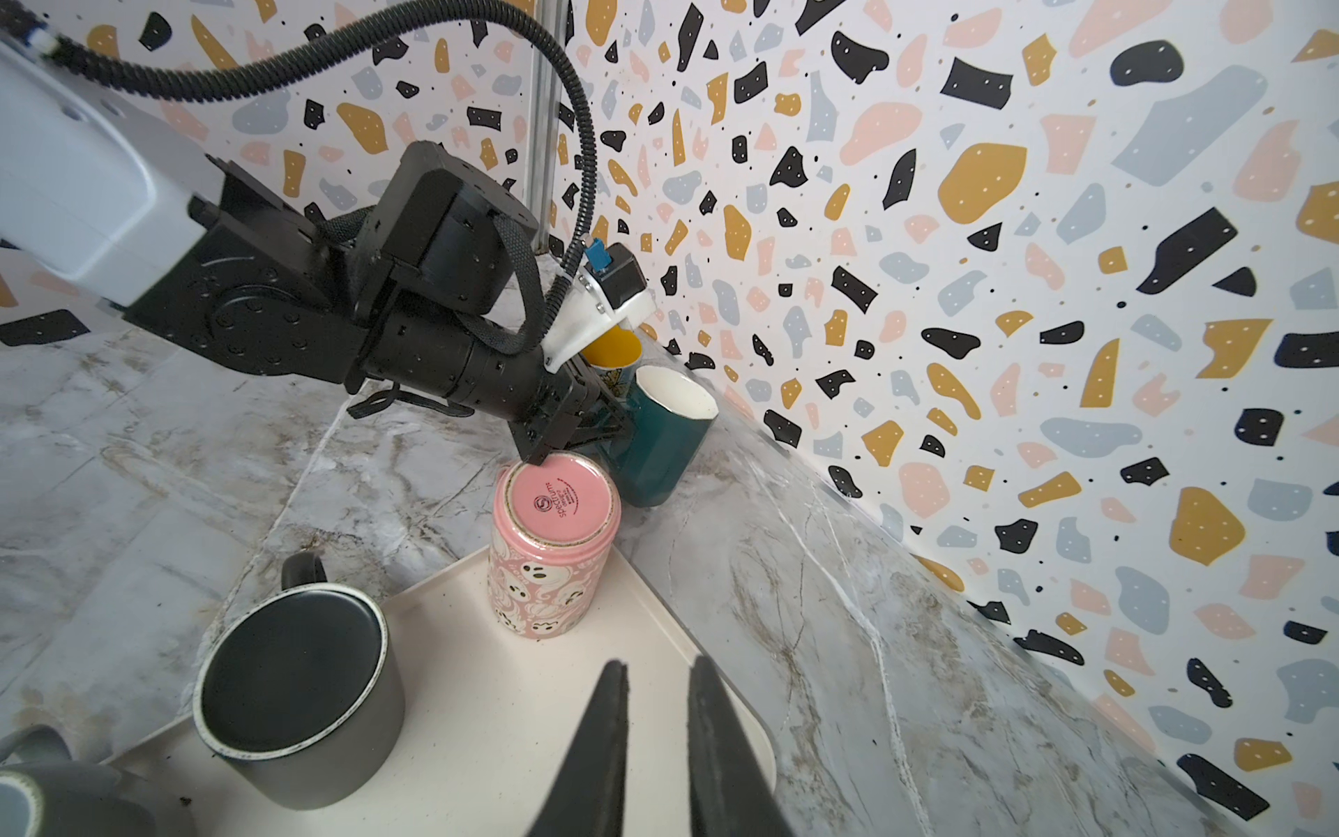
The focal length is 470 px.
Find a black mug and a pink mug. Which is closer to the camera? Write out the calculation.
Black mug: at (300, 692), depth ≈ 23.2 cm
Pink mug: at (555, 501), depth ≈ 32.0 cm
Compare the depths: 23.2 < 32.0
Closer to the camera: black mug
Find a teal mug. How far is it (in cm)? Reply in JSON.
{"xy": [662, 434], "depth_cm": 40.8}
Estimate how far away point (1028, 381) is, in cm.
43.6
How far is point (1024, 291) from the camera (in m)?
0.417
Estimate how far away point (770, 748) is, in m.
0.348
